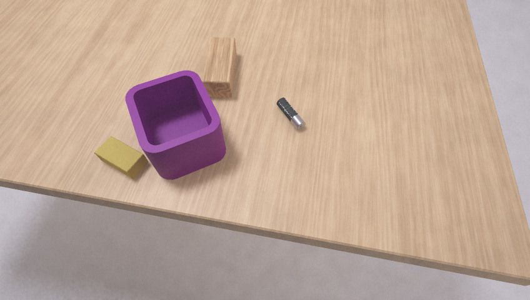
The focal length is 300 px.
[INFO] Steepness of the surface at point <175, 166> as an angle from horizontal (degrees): 90°
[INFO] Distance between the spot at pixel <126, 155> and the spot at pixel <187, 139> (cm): 9 centimeters
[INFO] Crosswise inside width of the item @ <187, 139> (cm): 7 centimeters
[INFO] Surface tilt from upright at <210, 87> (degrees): 0°
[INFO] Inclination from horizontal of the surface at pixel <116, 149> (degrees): 0°
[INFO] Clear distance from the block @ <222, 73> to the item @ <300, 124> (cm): 7 centimeters
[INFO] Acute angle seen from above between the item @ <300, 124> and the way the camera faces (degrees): 32°
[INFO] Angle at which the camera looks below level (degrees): 59°
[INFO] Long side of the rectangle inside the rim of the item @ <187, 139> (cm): 8 centimeters
